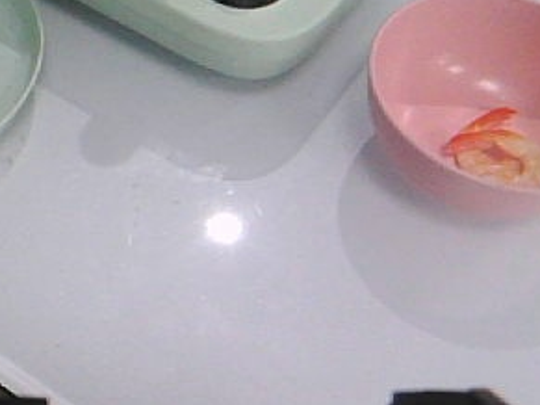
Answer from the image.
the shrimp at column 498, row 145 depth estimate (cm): 48.2
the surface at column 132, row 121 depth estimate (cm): 48.4
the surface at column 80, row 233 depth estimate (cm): 44.0
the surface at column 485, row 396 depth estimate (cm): 11.5
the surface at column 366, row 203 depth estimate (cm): 47.7
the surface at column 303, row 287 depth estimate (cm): 44.2
